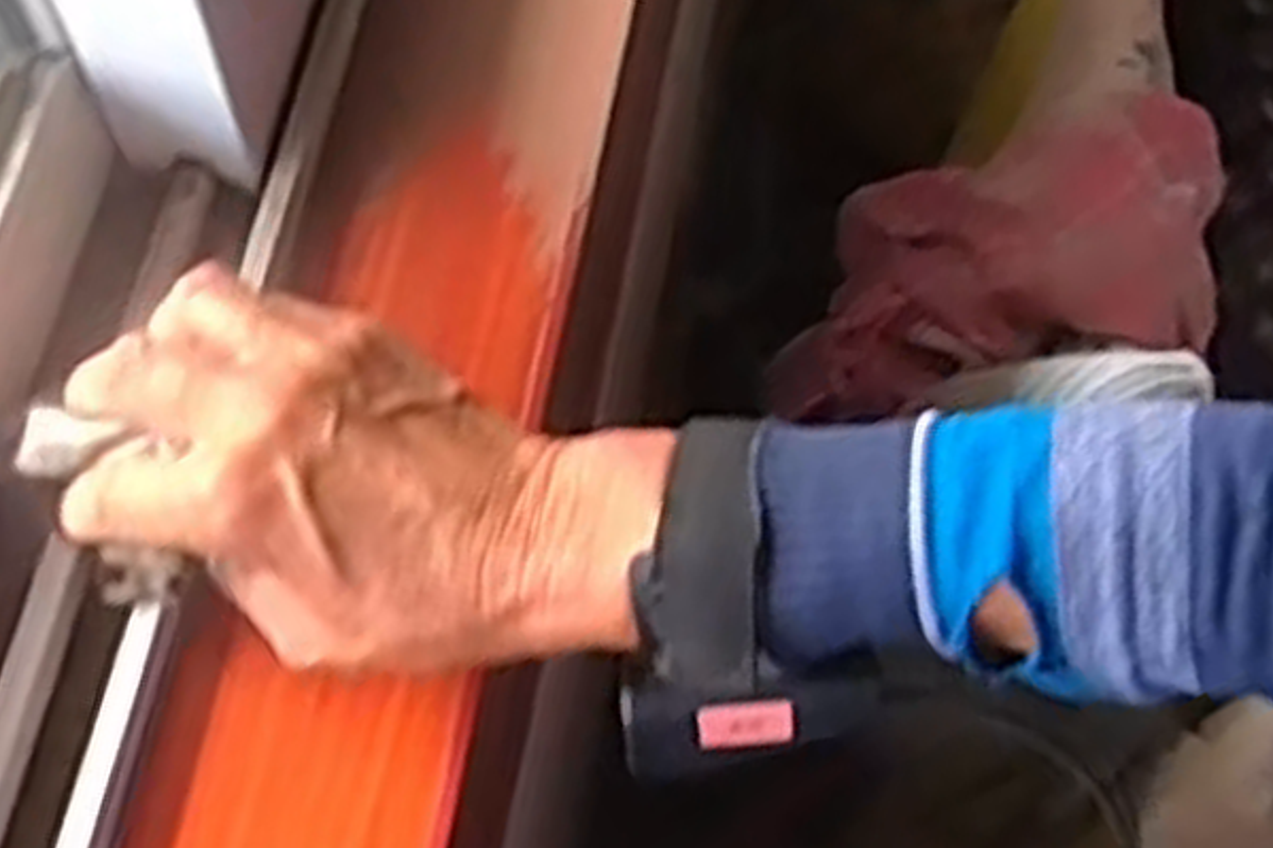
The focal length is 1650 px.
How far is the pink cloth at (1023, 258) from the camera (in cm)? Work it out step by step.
Edge pixels: (765, 376), (1214, 282)
Physical size ≈ 27.3 cm
Apparent size = √((1214 - 765)² + (376 - 282)²) = 459 px
Depth = focal length · physical size / apparent size = 1650 · 27.3 / 459 = 98.1 cm
